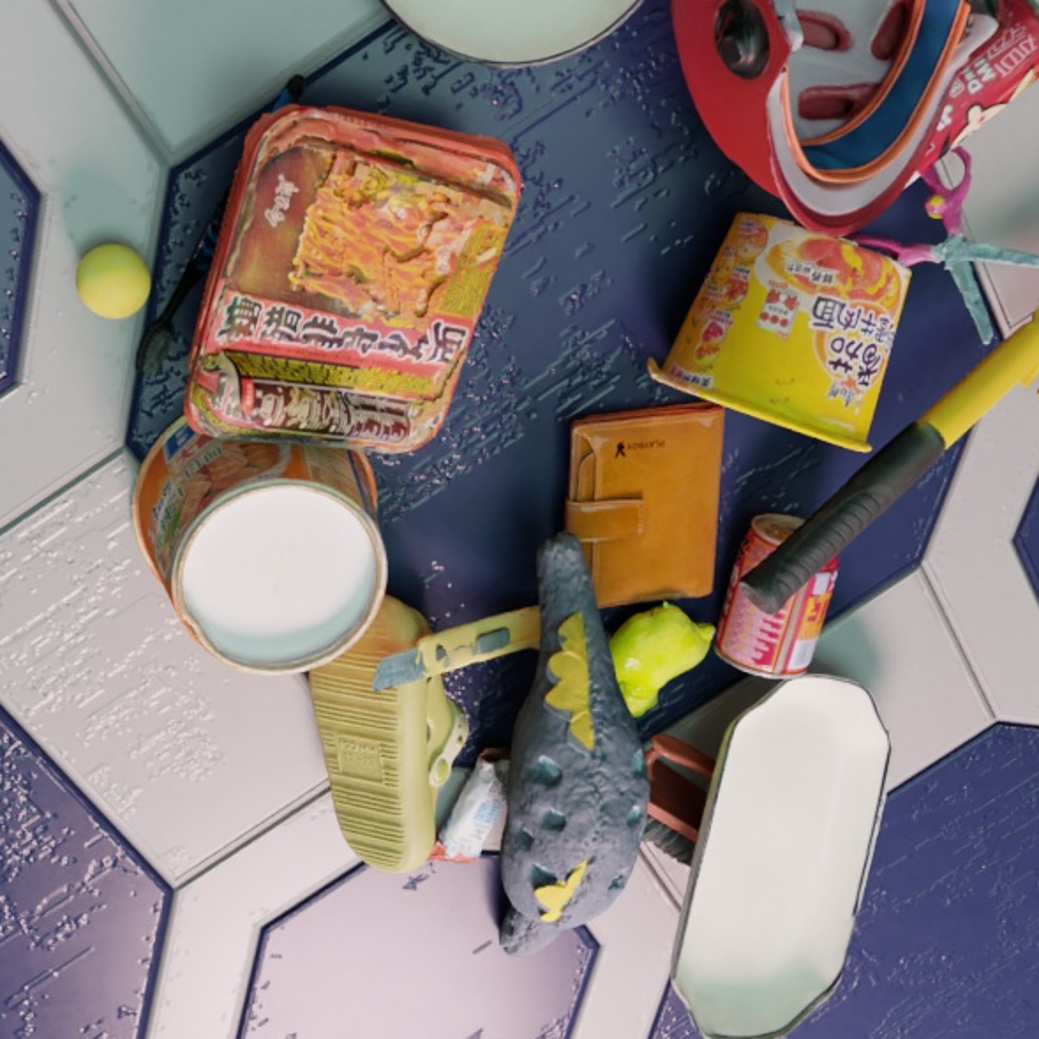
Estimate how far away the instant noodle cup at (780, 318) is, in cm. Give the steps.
Opposite edges: (648, 369), (871, 447)
True size parallel to the image plane ≈ 14.0 cm
Size in the image = √((871 - 648)² + (447 - 369)²) = 236 px
Focal length ≈ 1620 px
Distance from the camera = focal length × true size / size in the image = 1620 × 14.0 / 236 = 96.1 cm
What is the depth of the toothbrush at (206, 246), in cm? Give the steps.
Opposite edges: (302, 75), (143, 363)
True size parallel to the image plane ≈ 18.4 cm
Size in the image = √((302 - 143)² + (363 - 75)²) = 329 px
Distance from the camera = focal length × true size / size in the image = 1620 × 18.4 / 329 = 90.6 cm
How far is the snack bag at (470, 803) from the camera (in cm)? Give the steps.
Opposite edges: (502, 751), (448, 861)
True size parallel to the image plane ≈ 8.5 cm
Size in the image = √((502 - 448)² + (861 - 751)²) = 123 px
Distance from the camera = focal length × true size / size in the image = 1620 × 8.5 / 123 = 112.0 cm
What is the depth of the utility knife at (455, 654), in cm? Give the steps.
Opposite edges: (375, 671), (539, 625)
True size parallel to the image plane ≈ 10.7 cm
Size in the image = √((539 - 375)² + (671 - 625)²) = 170 px
Distance from the camera = focal length × true size / size in the image = 1620 × 10.7 / 170 = 102.0 cm
